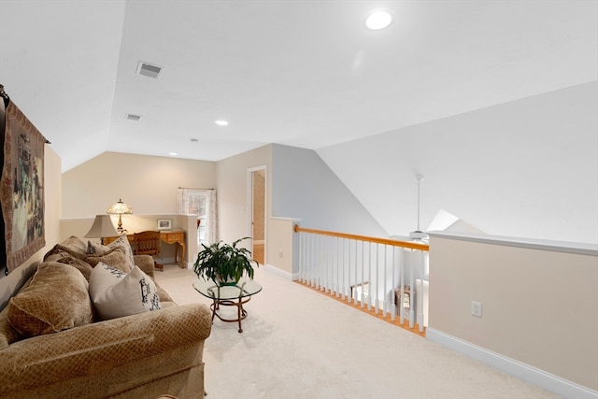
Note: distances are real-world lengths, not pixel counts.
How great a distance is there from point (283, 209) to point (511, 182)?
3464 millimetres

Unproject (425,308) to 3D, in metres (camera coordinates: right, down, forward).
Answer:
(3.20, 2.76, 7.09)

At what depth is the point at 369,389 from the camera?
6.39ft

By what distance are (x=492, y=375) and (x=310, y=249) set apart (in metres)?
2.82

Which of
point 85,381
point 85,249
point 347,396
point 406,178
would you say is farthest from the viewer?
point 406,178

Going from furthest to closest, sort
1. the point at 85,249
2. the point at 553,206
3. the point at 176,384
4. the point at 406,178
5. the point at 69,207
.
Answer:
the point at 69,207 > the point at 406,178 > the point at 553,206 > the point at 85,249 > the point at 176,384

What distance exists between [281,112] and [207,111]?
0.91m

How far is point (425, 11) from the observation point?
5.33ft

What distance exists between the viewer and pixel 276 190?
5082mm

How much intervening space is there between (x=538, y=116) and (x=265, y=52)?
2857 mm

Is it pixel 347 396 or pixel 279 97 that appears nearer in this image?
pixel 347 396

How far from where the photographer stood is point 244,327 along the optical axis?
2.86 metres

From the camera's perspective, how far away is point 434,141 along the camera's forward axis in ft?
13.0

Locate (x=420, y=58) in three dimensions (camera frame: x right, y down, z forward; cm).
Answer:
(94, -108, 216)

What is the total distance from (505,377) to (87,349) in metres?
2.70

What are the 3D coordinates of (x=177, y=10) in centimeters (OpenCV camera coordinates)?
(-71, -109, 163)

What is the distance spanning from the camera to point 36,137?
7.05 ft

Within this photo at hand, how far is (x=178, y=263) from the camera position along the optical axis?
564 centimetres

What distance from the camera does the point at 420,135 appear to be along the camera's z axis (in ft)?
13.1

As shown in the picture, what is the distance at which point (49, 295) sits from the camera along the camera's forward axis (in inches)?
50.4

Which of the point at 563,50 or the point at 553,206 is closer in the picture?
the point at 563,50

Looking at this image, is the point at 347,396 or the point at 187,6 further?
the point at 347,396

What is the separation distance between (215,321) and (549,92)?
4.04 meters
